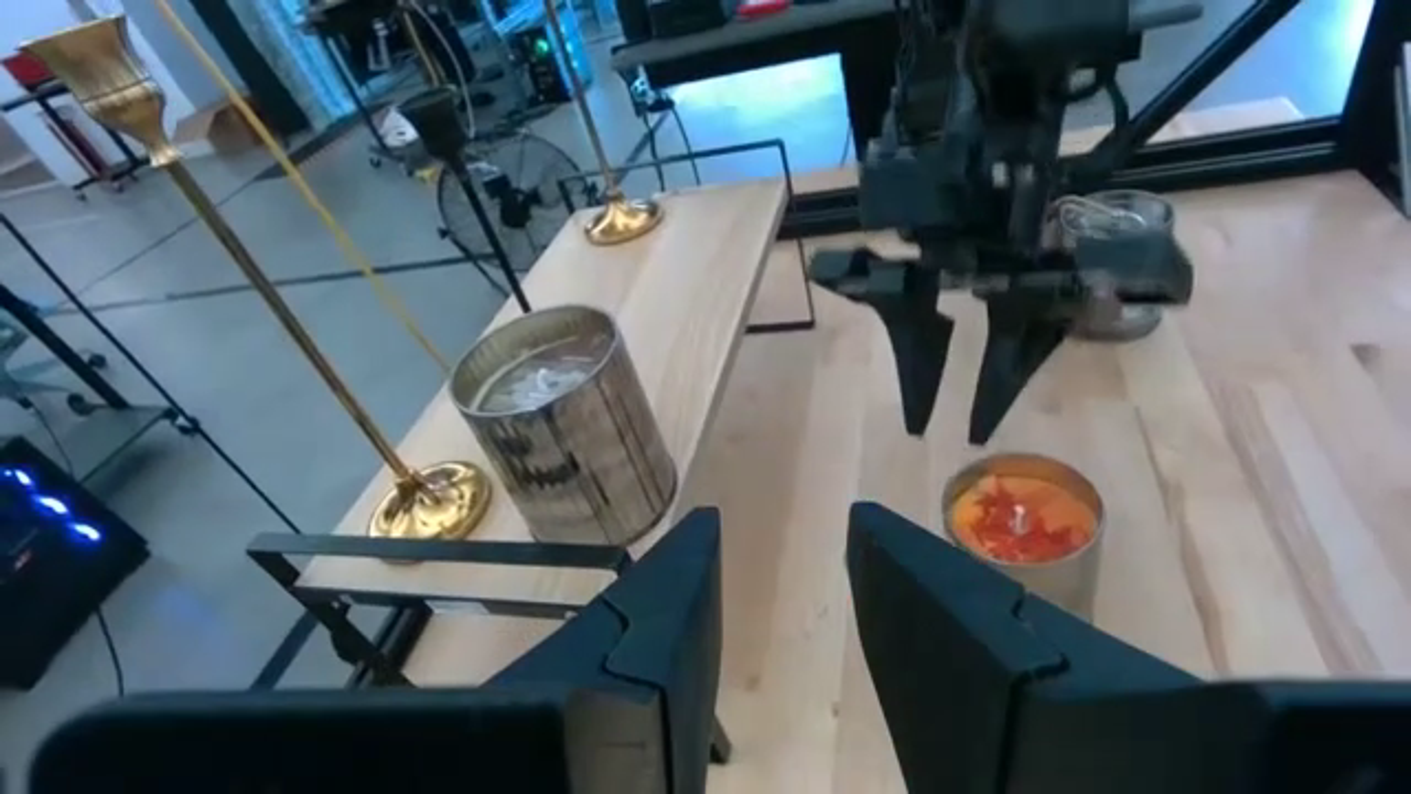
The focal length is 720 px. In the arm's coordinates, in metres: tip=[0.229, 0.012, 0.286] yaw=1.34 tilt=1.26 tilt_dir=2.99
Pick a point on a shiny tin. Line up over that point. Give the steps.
Shiny tin: at (561, 424)
Where the gripper would land: below the image
Error right in the image ≈ -0.089 m
Error up in the image ≈ 0.137 m
Image right, in the arm's axes = (cos(yaw), sin(yaw)) = (cos(1.34), sin(1.34)) = (0.229, 0.973)
Image up, in the arm's axes = (-sin(yaw), cos(yaw)) = (-0.973, 0.229)
Move = error right * image right + error up * image up = -0.089 * (0.229, 0.973) + 0.137 * (-0.973, 0.229) = (-0.154, -0.055) m
Goal = tip + move = (0.229, 0.012) + (-0.154, -0.055) = (0.075, -0.043) m
Distance to move = sqrt((-0.154)^2 + (-0.055)^2) = 0.164 m
Lined up already (within 0.02 m)? 0.164 >= 0.02, so no
